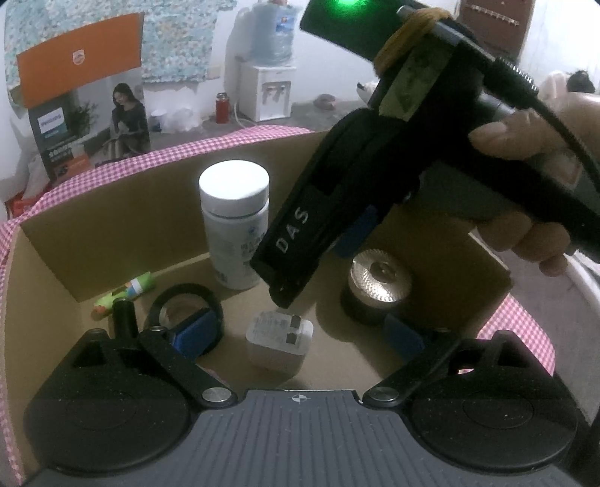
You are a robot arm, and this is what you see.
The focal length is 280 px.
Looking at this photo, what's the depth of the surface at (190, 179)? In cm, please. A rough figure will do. 21 cm
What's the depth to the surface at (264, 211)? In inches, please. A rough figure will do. 8 in
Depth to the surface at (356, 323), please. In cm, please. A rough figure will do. 24 cm
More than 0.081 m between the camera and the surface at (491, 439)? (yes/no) No
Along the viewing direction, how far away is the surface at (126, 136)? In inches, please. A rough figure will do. 32 in
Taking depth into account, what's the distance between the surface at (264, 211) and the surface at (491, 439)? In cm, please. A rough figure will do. 19 cm
